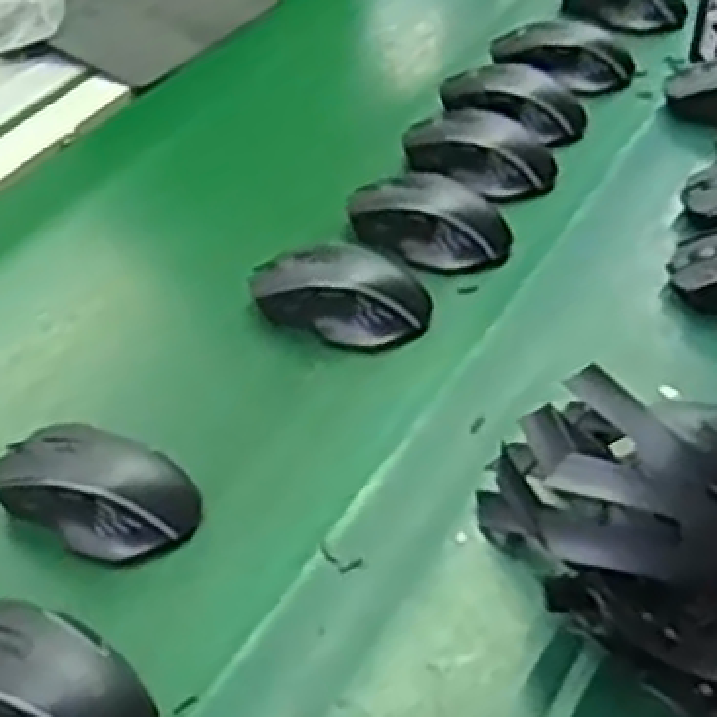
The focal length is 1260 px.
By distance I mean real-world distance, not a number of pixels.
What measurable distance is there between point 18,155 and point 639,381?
50.6 centimetres

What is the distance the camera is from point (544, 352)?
788 mm

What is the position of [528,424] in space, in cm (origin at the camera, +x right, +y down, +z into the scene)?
(8.7, 3.4, 65.0)

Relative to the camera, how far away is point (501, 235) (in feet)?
2.915

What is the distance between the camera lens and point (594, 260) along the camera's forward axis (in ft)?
2.888

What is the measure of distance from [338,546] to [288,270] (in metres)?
0.227

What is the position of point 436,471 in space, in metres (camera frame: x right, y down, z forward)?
(0.043, 0.064, 0.704)

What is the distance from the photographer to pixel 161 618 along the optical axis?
63.5 cm

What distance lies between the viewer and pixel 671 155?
3.225 feet

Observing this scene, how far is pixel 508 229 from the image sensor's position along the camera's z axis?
2.958 feet

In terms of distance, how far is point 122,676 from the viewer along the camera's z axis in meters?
0.565

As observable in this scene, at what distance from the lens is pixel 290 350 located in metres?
0.817

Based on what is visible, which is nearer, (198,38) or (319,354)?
(319,354)

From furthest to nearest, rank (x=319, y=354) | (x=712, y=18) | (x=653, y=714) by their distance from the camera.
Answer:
(x=712, y=18)
(x=319, y=354)
(x=653, y=714)

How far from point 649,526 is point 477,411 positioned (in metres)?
0.163

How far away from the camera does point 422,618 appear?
62.3 cm

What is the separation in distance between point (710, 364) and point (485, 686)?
283 mm

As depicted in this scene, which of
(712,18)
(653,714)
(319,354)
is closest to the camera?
(653,714)

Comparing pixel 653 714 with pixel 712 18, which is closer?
pixel 653 714

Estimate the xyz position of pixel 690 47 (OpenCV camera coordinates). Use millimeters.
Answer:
(278, -260, 1097)

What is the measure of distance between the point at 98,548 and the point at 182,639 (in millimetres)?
78

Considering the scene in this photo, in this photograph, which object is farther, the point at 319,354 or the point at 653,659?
the point at 319,354

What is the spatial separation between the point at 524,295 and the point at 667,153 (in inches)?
8.49
